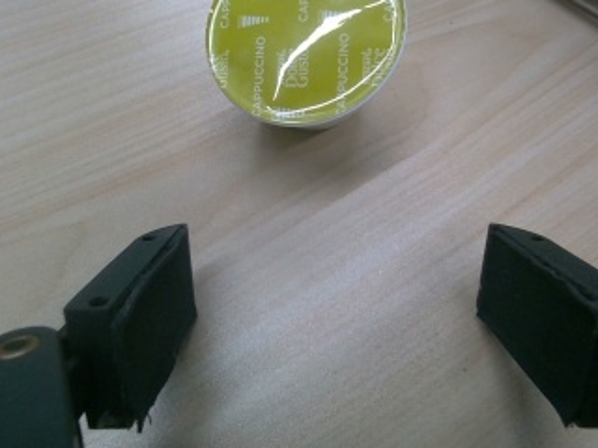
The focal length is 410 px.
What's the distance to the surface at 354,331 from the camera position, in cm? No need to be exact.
Roughly 11 cm.
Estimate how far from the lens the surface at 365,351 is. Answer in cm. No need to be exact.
Roughly 11 cm.
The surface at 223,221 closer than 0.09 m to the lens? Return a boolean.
False
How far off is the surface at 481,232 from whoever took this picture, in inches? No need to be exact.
Roughly 5 in.
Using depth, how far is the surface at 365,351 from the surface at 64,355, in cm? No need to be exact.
Roughly 7 cm.
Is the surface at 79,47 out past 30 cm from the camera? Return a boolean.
False
